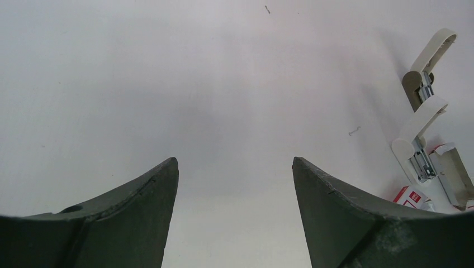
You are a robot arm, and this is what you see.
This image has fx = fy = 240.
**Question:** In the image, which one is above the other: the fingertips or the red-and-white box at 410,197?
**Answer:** the fingertips

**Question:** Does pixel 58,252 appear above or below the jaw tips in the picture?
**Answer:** below

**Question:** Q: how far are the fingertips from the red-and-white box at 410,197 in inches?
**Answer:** roughly 9.0 inches

